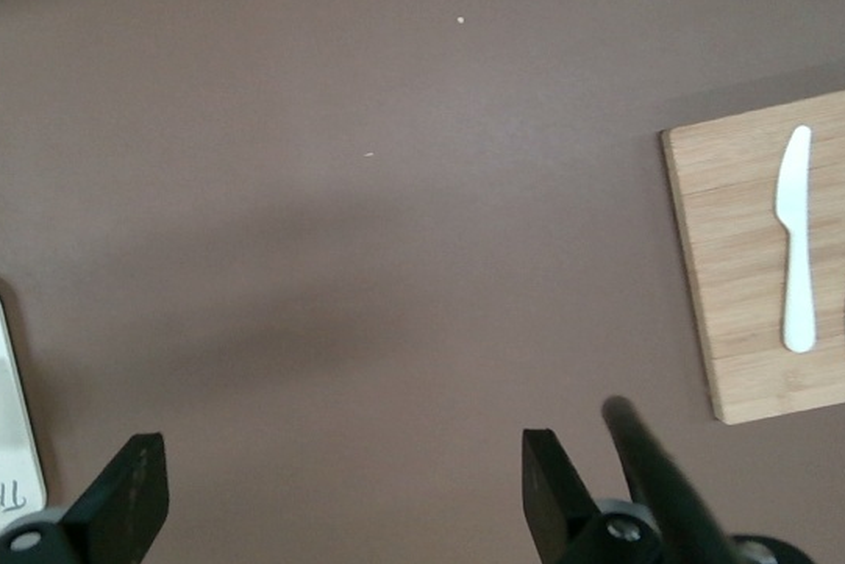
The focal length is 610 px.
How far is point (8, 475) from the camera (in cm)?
49.7
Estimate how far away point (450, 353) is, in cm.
48.7
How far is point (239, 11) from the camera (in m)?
0.475
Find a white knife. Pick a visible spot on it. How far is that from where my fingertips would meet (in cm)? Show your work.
Where the fingertips would meet: at (343, 439), depth ~ 16.4 cm
White knife: at (794, 174), depth ~ 45.7 cm
Ahead = object depth - fingertip depth = 45.7 - 16.4 = 29.3 cm
Right of the fingertips ~ 32.4 cm
Down from the fingertips ~ -9.4 cm
Distance = sqrt(ahead**2 + right**2 + down**2) = sqrt(29.3**2 + 32.4**2 + (-9.4)**2) = 44.7 cm
